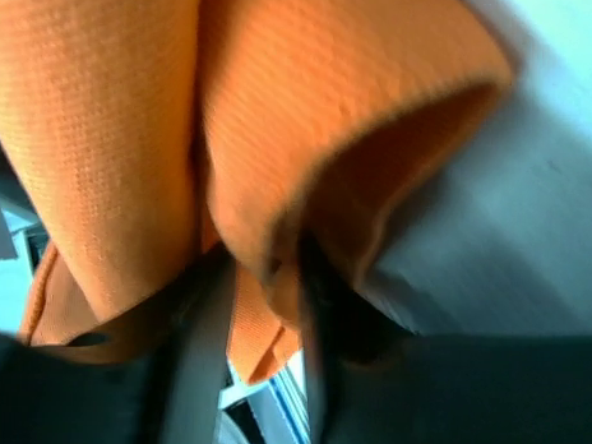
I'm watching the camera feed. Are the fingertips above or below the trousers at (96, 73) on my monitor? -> In the frame, the fingertips are below the trousers at (96, 73).
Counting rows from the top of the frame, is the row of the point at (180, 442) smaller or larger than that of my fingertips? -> The row number is larger for the point at (180, 442).
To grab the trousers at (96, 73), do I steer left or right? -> Looks like left.
